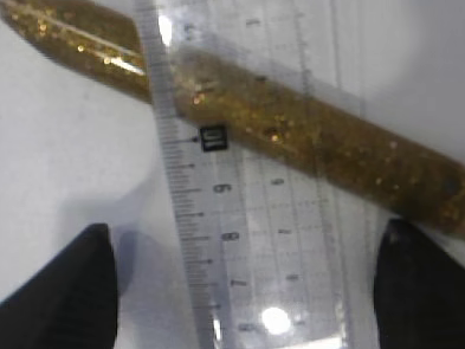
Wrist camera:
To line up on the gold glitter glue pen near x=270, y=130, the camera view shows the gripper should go up.
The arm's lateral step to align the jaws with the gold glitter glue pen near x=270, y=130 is 0.2 in right.
